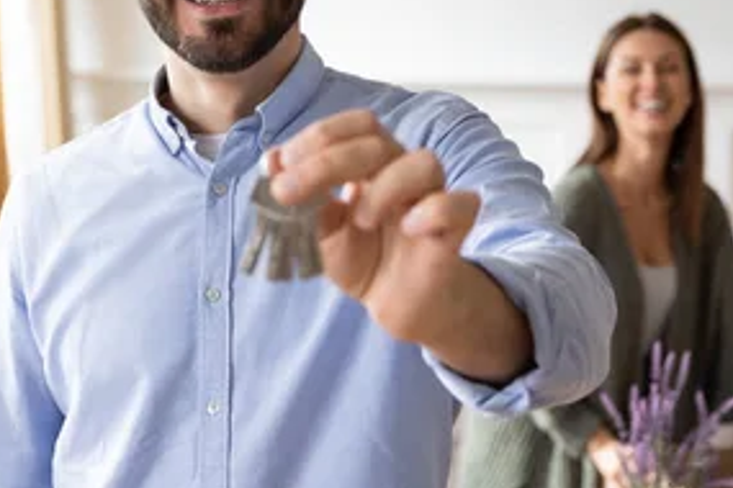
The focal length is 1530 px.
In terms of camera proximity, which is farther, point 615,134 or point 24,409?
point 615,134

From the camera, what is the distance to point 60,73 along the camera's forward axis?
16.4 feet

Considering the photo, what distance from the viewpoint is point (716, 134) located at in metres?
5.08

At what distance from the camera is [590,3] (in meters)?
5.15

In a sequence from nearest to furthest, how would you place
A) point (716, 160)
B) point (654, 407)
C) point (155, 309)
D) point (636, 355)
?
point (155, 309), point (654, 407), point (636, 355), point (716, 160)

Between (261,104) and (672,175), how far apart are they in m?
1.58

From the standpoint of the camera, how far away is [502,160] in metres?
1.20

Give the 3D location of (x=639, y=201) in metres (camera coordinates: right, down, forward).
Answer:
(0.47, -0.07, 2.68)

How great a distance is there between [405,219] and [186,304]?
40cm

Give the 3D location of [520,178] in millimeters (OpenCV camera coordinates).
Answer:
(118, -51, 1186)

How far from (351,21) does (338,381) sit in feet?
13.7

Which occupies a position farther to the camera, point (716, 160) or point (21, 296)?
point (716, 160)

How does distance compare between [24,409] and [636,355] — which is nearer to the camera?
[24,409]

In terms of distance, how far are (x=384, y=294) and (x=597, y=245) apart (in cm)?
169

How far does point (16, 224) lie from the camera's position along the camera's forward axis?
133 centimetres

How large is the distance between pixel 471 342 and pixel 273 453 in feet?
0.99

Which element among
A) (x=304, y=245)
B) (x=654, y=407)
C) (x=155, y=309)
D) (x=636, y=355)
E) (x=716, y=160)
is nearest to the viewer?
(x=304, y=245)

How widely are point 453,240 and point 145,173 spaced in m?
0.47

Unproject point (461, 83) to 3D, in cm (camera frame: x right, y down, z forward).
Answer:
(32, -54, 516)

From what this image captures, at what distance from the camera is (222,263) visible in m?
1.21

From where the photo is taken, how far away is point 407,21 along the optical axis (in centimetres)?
524

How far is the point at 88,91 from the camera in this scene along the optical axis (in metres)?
5.33

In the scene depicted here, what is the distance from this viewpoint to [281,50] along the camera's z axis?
4.16ft
